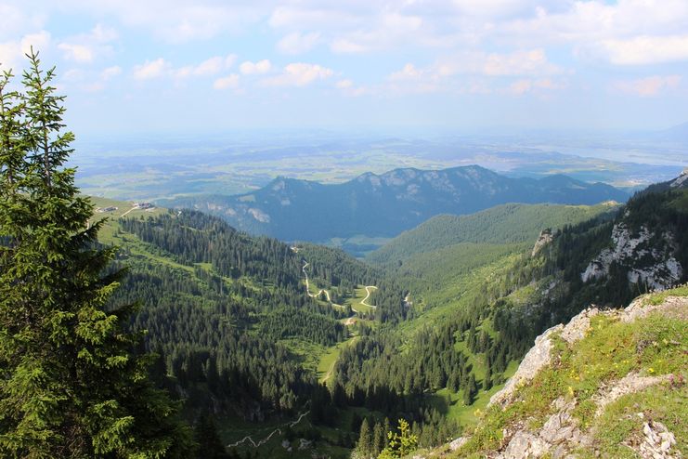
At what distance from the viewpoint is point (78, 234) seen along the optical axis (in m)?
20.8

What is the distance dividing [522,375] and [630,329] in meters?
8.75

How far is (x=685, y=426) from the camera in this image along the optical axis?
1978cm

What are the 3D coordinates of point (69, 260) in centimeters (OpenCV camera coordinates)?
(-1300, 147, 1989)

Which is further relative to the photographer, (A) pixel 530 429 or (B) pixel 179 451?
(A) pixel 530 429

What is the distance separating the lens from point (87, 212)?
2088 centimetres

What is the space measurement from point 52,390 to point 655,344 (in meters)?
33.1

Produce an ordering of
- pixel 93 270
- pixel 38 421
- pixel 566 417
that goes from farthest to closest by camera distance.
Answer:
1. pixel 566 417
2. pixel 93 270
3. pixel 38 421

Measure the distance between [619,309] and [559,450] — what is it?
15.0 m

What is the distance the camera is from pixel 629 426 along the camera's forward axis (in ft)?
69.3

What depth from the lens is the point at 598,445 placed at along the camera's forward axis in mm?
21469

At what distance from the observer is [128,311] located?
72.6 feet

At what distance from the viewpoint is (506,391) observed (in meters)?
32.5

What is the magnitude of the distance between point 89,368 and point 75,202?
319 inches

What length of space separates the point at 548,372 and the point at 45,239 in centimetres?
3128

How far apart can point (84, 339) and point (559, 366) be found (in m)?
29.3

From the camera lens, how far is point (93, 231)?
71.6ft

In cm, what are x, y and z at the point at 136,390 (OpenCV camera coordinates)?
(-1070, 832, 2172)

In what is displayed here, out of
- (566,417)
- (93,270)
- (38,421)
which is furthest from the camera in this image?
(566,417)

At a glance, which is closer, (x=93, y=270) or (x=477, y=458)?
(x=93, y=270)

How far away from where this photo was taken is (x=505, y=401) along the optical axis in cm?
3072

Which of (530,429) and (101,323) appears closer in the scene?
(101,323)

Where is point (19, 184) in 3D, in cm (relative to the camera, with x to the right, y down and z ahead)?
(-1510, -209, 1953)
